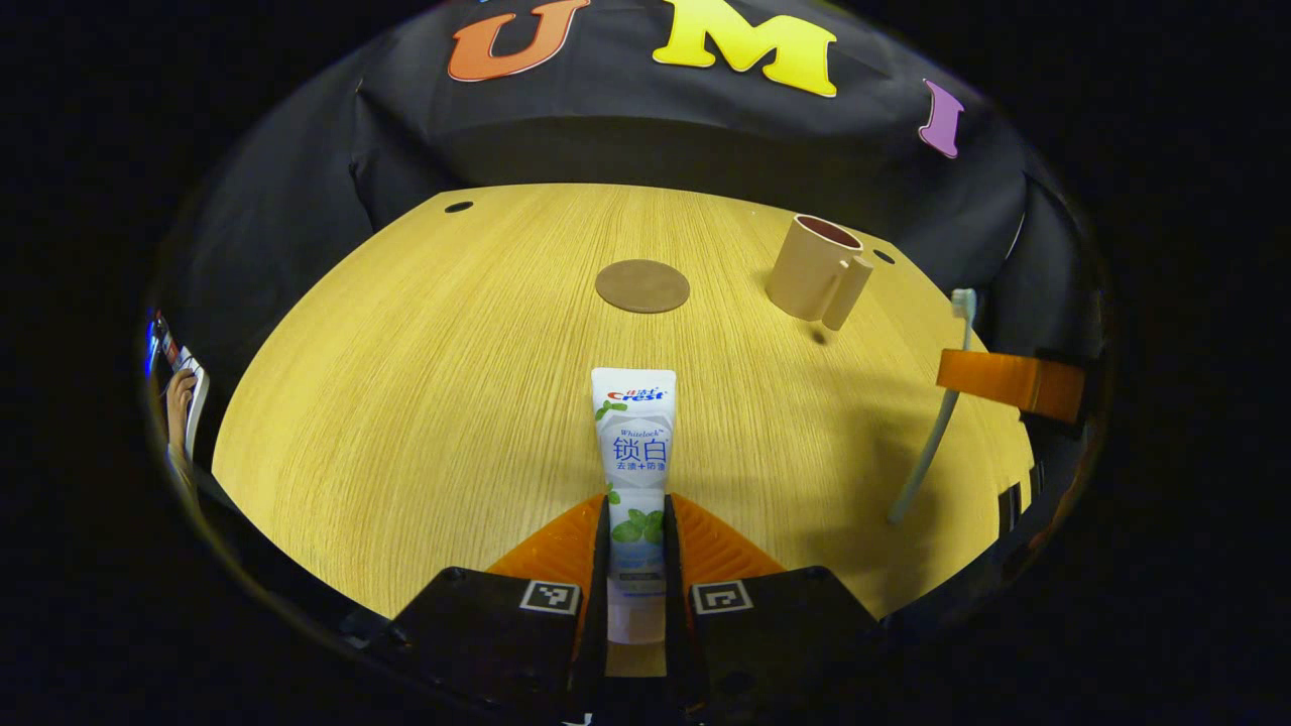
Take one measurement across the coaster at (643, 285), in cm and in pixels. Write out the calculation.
True size ≈ 8.5 cm
Opposite edges: (595, 286), (689, 286)
Size in the image = 689 - 595 = 94 px
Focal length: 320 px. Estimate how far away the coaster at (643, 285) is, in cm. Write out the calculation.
Depth = focal length * true size / size in the image = 320 * 8.5 / 94 = 28.9 cm
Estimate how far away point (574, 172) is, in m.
0.475
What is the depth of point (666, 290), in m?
0.277
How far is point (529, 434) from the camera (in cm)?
17.6
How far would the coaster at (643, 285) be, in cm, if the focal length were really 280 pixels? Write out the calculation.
Depth = focal length * true size / size in the image = 280 * 8.5 / 94 = 25.3 cm
